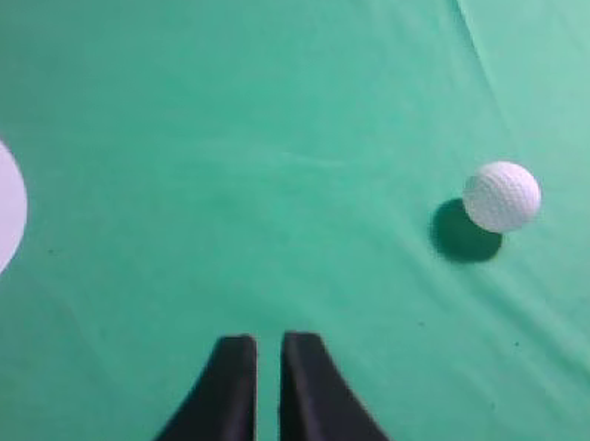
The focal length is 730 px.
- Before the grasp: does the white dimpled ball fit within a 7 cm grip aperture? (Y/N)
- Y
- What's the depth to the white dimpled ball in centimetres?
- ~39.0 cm
